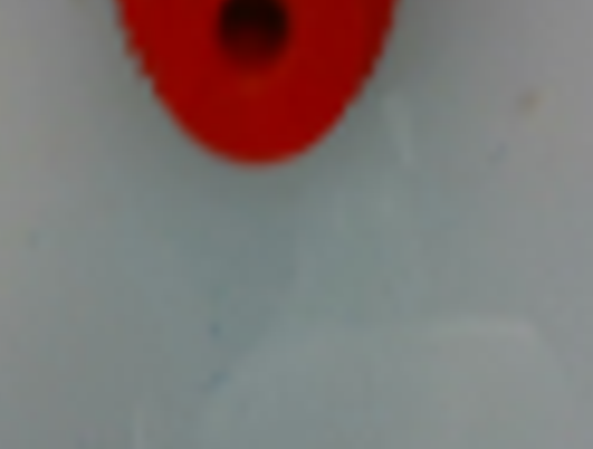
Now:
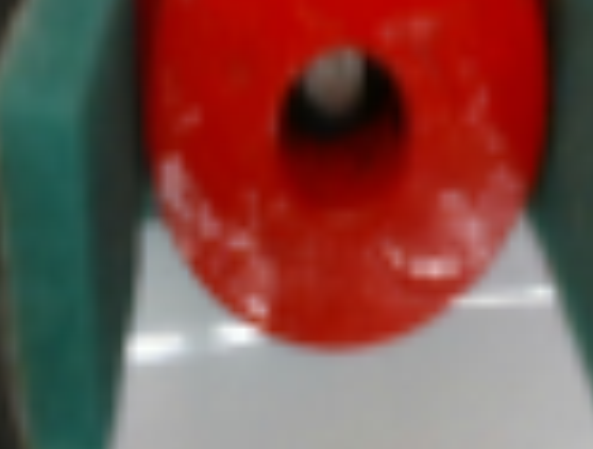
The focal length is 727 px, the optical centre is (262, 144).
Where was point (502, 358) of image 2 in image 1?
out of view
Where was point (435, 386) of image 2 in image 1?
out of view
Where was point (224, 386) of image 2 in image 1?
out of view
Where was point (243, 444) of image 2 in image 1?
out of view
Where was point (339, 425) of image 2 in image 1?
out of view
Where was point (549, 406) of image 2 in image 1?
out of view
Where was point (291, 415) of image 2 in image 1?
out of view
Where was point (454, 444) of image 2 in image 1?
out of view
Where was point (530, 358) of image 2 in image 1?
out of view
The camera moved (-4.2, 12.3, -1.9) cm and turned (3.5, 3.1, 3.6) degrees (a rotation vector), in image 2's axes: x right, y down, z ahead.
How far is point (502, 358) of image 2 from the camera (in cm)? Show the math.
Match in image 1: out of view, so can't triangulate
Estimated depth ≈ 35.3 cm
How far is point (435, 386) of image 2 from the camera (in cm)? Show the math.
Match in image 1: out of view, so can't triangulate
Estimated depth ≈ 35.4 cm
